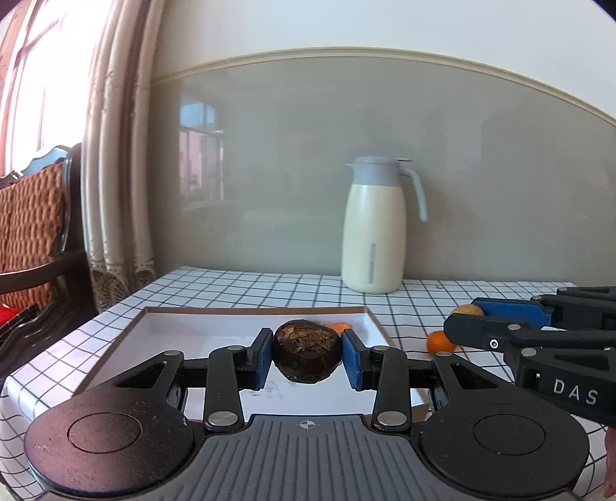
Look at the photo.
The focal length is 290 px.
In the real scene, the cream jug located at [372, 247] and the dark brown fruit located at [307, 357] are separated by 0.448 m, point to point.
Looking at the dark brown fruit located at [307, 357] and the white tray located at [185, 335], the one further back is the white tray.
The vector from the spot at pixel [466, 81] to the white tray located at [185, 335] has a length of 0.824 m.
From where the picture was taken, the cream jug located at [372, 247] is about 0.549 m away.
Of the spot at pixel [318, 59] and the spot at pixel [122, 397], the lower depth value goes to the spot at pixel [122, 397].
The distance from the camera to the desk located at [270, 287] is 0.608 m.
The distance between the lens and the spot at pixel [77, 215] is 0.633 m.
In this image, the depth of the spot at pixel [466, 81] is roughly 0.534 m.
